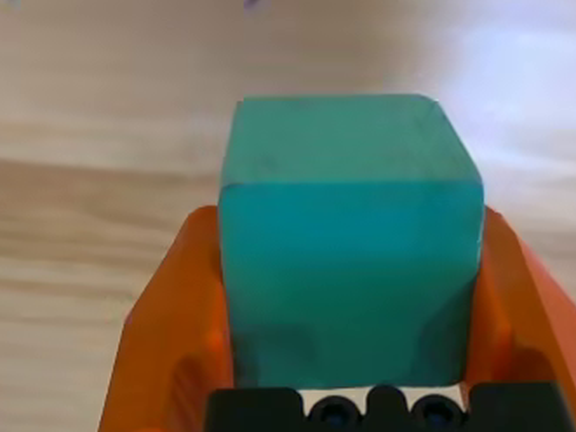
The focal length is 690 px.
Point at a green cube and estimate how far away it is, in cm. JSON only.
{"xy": [341, 234], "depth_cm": 10.7}
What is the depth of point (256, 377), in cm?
11.9
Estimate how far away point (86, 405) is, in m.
0.250
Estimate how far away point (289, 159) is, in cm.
11.0
